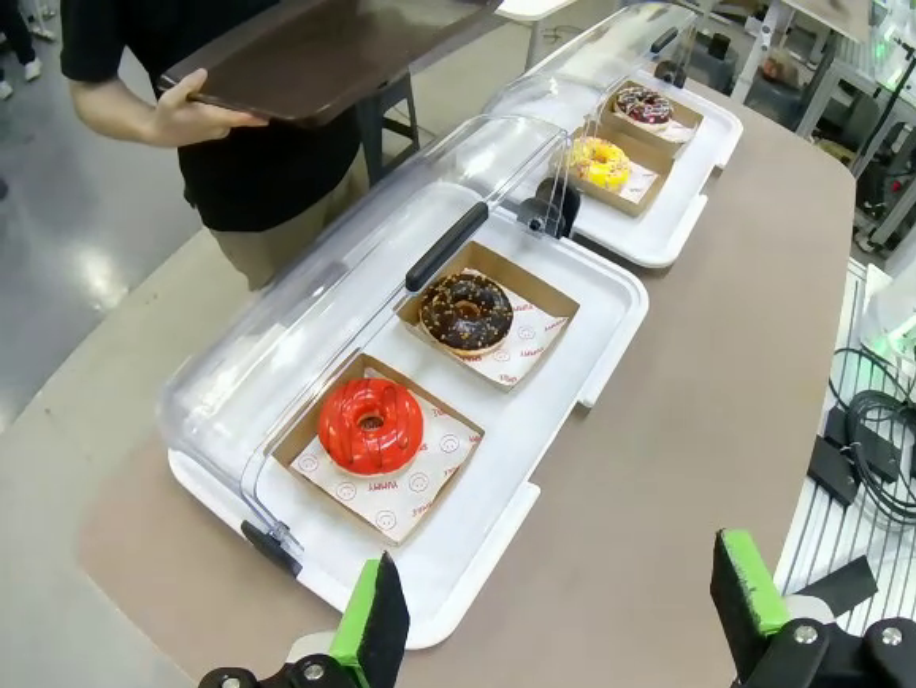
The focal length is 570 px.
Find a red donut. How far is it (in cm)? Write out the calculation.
Pixel: (371, 419)
Edge pixels: (319, 426), (422, 426)
Apparent span = 422 - 319 = 103 px
Physical span ≈ 9.0 cm
Depth = focal length · physical span / apparent span = 570 · 9.0 / 103 = 49.8 cm
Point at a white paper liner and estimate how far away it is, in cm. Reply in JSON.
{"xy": [536, 328], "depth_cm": 59.3}
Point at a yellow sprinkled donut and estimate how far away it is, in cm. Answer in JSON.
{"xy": [599, 162], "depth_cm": 72.2}
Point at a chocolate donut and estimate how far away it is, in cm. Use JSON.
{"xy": [466, 313], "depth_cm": 56.7}
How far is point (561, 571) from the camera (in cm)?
48.3
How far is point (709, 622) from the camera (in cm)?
47.5
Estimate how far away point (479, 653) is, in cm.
43.9
